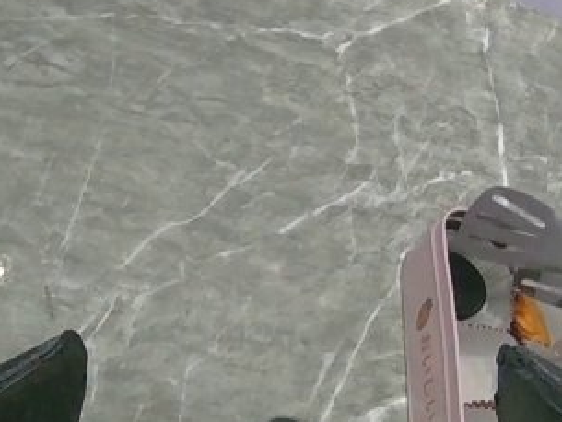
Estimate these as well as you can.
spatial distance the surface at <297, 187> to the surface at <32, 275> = 7 inches
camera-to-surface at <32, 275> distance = 16 inches
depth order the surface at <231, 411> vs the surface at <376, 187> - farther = the surface at <376, 187>
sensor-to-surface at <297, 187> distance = 19 inches
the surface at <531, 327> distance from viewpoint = 17 inches
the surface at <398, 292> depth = 18 inches
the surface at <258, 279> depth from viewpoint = 17 inches
